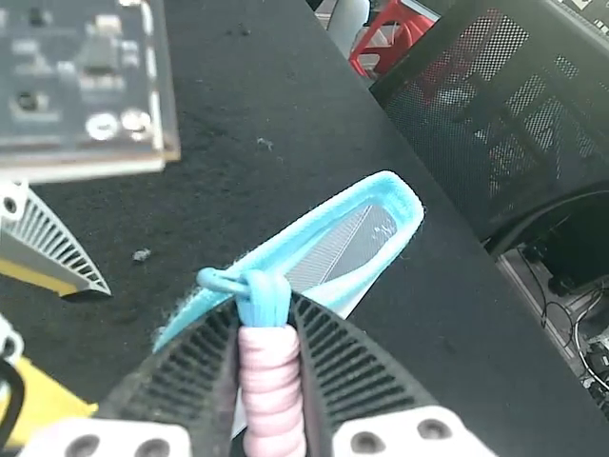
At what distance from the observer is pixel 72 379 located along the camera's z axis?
285 millimetres

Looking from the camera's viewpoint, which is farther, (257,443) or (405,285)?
(405,285)

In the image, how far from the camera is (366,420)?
7.7 centimetres

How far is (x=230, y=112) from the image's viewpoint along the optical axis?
1.510 feet

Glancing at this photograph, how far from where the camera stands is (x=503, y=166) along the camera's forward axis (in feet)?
2.06

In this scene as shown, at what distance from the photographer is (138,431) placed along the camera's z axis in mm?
72

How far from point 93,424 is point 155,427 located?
1.0 cm

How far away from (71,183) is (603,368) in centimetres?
153.1

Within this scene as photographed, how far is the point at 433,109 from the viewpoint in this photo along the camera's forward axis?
0.62 m

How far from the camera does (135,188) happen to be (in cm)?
37.3

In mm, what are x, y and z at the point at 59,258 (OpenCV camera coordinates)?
(-112, 16, 202)

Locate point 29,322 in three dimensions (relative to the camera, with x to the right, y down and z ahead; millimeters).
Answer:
(-184, 67, 293)

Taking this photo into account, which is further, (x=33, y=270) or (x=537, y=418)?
(x=537, y=418)

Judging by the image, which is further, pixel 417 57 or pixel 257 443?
pixel 417 57

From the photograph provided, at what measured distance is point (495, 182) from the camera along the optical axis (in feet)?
2.10

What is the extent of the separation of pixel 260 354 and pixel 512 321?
1.416 ft

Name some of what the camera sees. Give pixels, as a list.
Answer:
- black mesh chair (495,105)

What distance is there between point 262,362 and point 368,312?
1.009 feet
